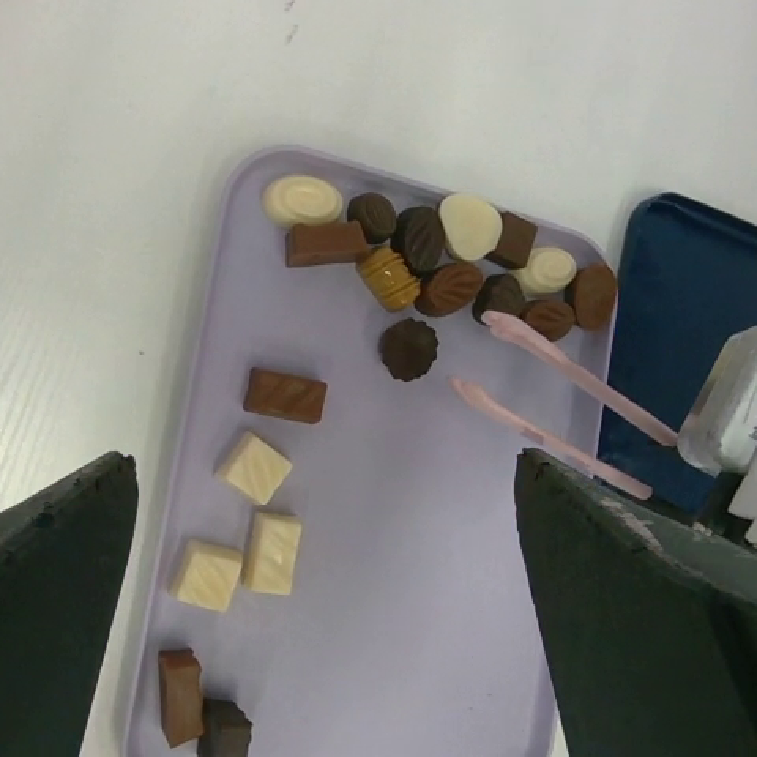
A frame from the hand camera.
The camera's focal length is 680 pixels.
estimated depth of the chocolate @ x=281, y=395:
31.0 centimetres.
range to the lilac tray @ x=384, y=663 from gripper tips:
22.4 centimetres.
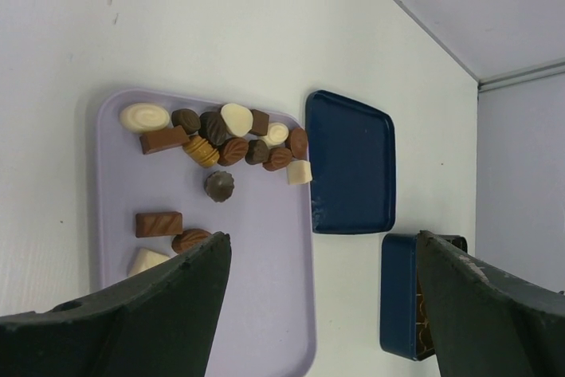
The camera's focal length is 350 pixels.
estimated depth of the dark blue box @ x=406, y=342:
49.4 centimetres.
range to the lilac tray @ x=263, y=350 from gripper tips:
27.5 centimetres.
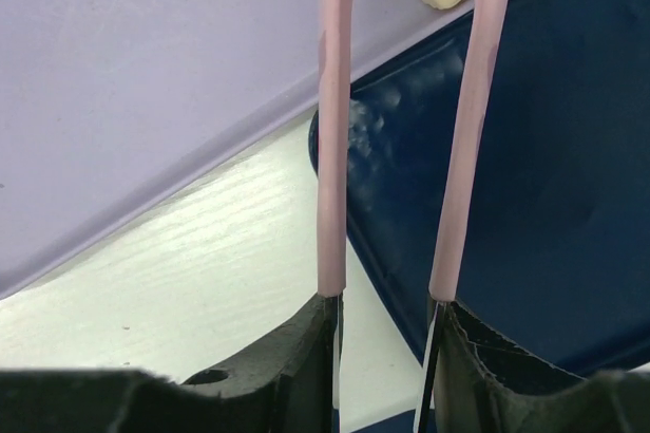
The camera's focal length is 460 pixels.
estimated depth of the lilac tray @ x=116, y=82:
16.3 centimetres.
